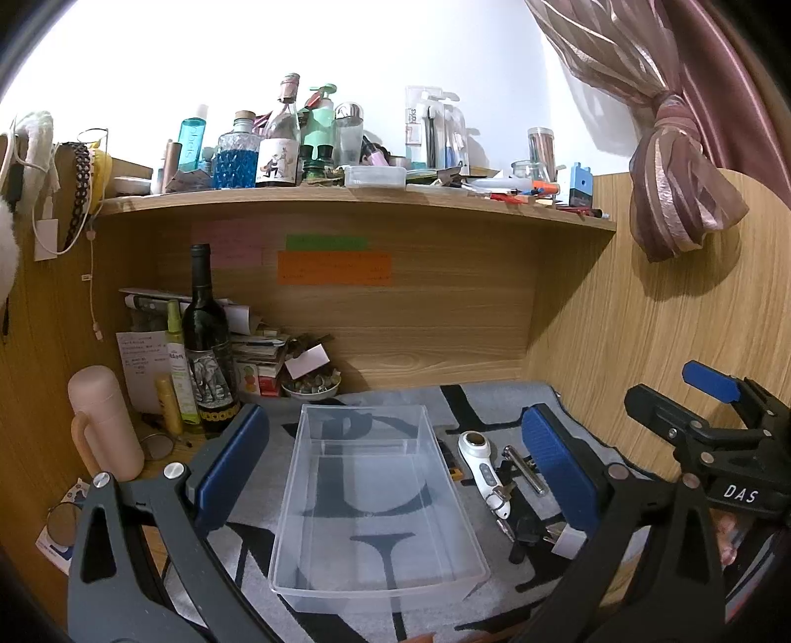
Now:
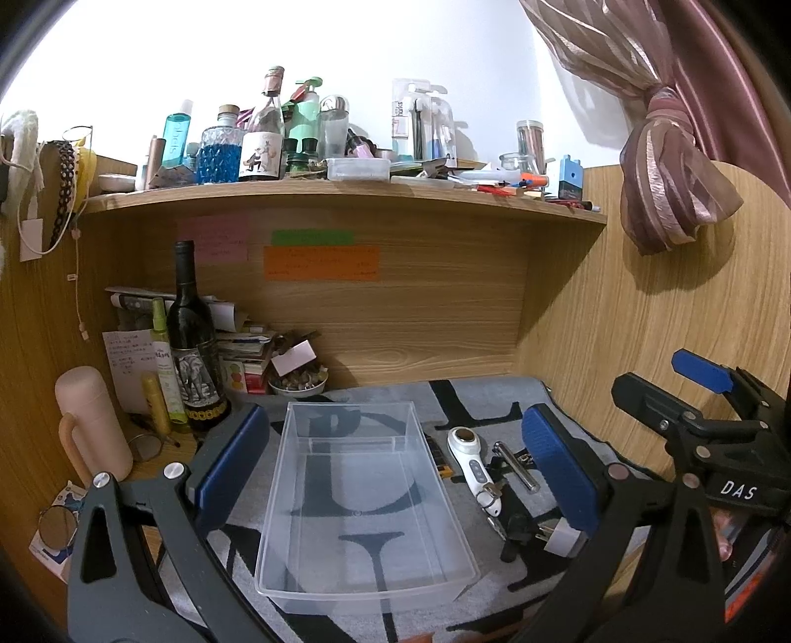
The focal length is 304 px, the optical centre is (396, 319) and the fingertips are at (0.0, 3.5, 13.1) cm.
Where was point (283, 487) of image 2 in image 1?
[296, 488]
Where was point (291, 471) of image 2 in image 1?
[304, 472]
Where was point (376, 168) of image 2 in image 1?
[392, 176]
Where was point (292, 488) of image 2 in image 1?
[305, 489]
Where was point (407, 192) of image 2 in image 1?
[422, 199]
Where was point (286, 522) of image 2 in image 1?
[299, 522]
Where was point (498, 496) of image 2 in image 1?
[507, 499]
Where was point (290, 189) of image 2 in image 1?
[307, 195]
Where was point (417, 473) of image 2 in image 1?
[429, 475]
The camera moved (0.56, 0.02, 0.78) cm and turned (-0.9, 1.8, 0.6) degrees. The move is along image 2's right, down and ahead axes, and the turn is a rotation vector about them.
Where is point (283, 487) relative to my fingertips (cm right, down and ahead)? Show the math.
Match in image 1: (296, 488)
Lens distortion: too large to triangulate
Estimated depth ~ 25.6 cm
Right of the camera ~ -11.3 cm
Down from the camera ~ 16.8 cm
From the fingertips = (right, down, depth) - fingertips = (-11.3, 16.8, 25.6) - (0.0, 3.5, 13.1) = (-11.3, 13.3, 12.5) cm
Is that point where the fingertips would close? no
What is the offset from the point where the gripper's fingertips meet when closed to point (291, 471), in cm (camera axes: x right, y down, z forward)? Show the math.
Match in image 1: (304, 472)
Lens distortion: too large to triangulate
Estimated depth ~ 31.4 cm
Right of the camera ~ -12.4 cm
Down from the camera ~ 18.0 cm
From the fingertips = (right, down, depth) - fingertips = (-12.4, 18.0, 31.4) - (0.0, 3.5, 13.1) = (-12.4, 14.5, 18.3) cm
Is that point where the fingertips would close? no
